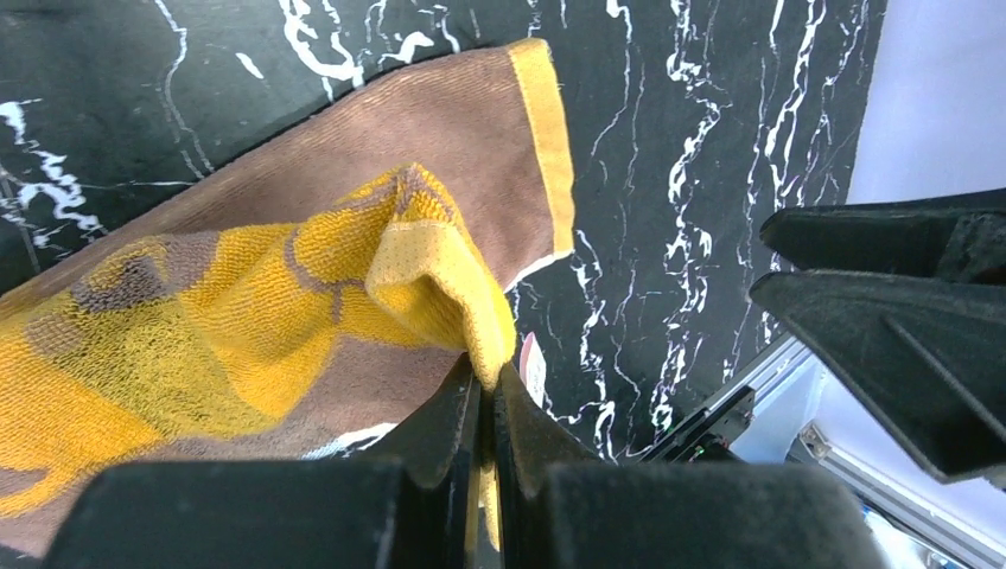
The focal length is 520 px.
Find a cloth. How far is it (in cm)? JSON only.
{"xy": [249, 331], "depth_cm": 15.1}
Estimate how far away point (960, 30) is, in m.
0.402
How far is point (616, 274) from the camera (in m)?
0.337
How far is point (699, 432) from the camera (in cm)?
51.9
